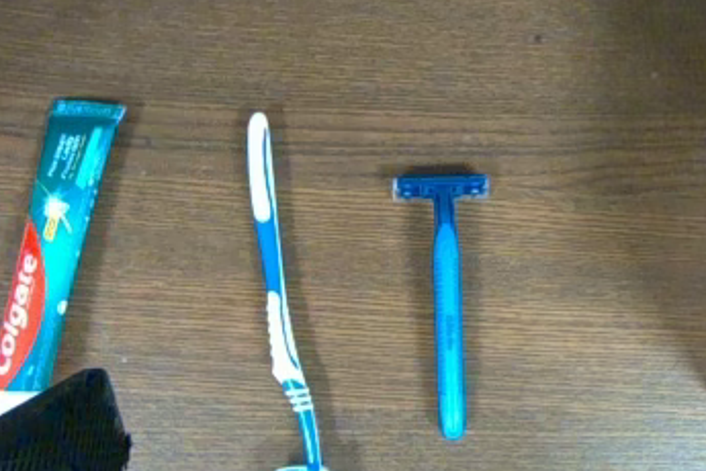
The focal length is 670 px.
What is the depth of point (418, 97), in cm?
31.5
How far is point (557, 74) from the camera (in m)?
0.324
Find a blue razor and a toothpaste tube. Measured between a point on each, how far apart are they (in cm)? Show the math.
Blue razor: pixel (443, 189), depth ≈ 29.8 cm
Toothpaste tube: pixel (84, 121), depth ≈ 28.9 cm
Offset across the image ≈ 15.9 cm
Depth offset = 29.8 − 28.9 = 0.9 cm
Straight-line distance = √(offset across the image² + depth offset²) = √(15.9² + 0.9²) = 15.9 cm
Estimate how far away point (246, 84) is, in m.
0.308
